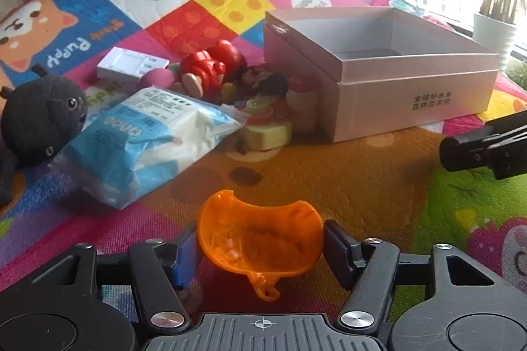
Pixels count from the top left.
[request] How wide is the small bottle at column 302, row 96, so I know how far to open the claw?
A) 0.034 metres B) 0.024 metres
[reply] B) 0.024 metres
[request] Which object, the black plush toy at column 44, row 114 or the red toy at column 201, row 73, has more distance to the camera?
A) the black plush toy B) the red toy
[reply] B) the red toy
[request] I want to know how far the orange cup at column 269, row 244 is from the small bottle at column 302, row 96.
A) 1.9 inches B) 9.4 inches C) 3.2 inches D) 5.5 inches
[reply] D) 5.5 inches
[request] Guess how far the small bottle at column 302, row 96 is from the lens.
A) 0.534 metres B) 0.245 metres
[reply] B) 0.245 metres
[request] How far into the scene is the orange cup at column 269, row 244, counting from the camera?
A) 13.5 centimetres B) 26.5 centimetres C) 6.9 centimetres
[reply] A) 13.5 centimetres
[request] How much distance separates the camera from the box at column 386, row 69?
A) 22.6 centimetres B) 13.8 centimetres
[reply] A) 22.6 centimetres
